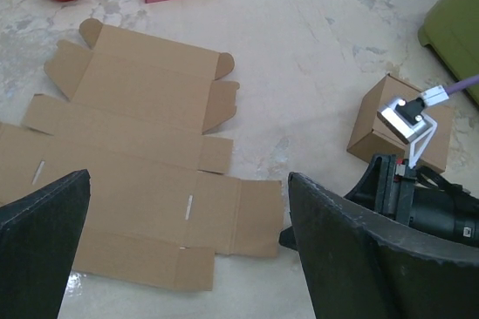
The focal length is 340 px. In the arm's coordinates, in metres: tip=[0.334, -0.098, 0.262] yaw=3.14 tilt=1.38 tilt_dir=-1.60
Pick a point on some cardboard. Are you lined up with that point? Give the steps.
Cardboard: pixel (140, 76)
Going straight down, the gripper lands at: (159, 263)
Error right in the picture ≈ -0.042 m
Error up in the picture ≈ 0.239 m
Picture right, in the arm's axes = (cos(yaw), sin(yaw)) = (cos(3.14), sin(3.14)) = (-1.000, 0.002)
Picture up, in the arm's axes = (-sin(yaw), cos(yaw)) = (-0.002, -1.000)
Move = error right × picture right + error up × picture up = -0.042 × (-1.000, 0.002) + 0.239 × (-0.002, -1.000) = (0.042, -0.239) m
Target = tip + move = (0.334, -0.098) + (0.042, -0.239) = (0.376, -0.337) m
Length of the move = √(0.042² + (-0.239)²) = 0.243 m
Lined up (within 0.02 m)? 0.243 ≥ 0.02, so no
